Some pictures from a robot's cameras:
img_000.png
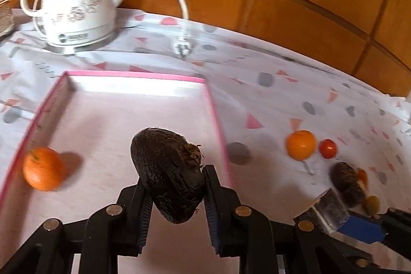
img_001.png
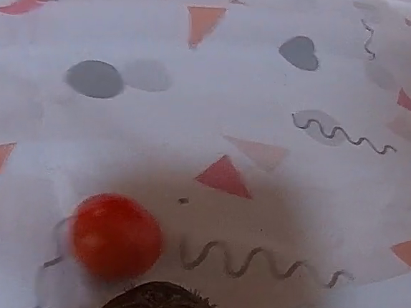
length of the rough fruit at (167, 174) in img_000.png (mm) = 47
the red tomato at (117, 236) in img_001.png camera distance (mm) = 136
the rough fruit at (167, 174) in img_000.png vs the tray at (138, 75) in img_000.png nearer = rough fruit
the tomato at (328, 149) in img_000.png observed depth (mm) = 238
